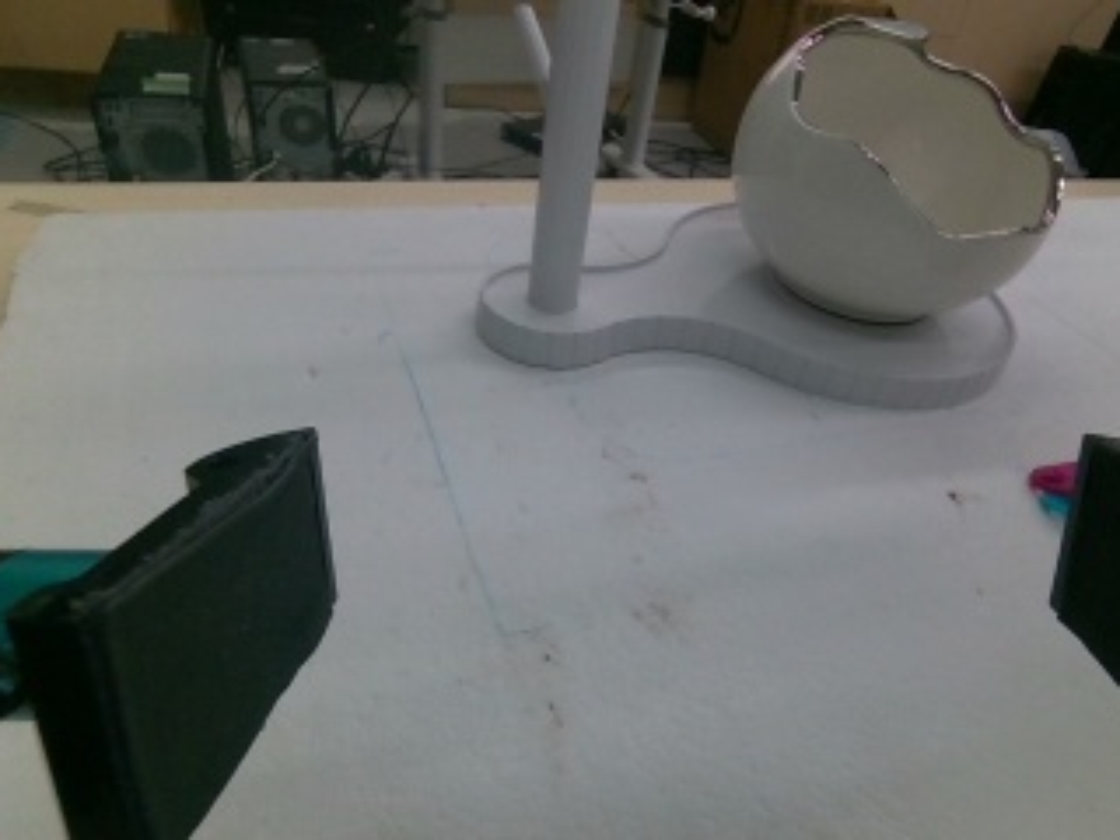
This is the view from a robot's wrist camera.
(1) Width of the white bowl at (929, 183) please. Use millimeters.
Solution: approximately 122 mm
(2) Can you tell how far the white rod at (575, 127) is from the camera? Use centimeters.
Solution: approximately 25.4 cm
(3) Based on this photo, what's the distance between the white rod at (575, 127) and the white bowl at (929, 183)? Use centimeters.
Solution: approximately 19.7 cm
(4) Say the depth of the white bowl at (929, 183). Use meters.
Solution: approximately 0.362 m
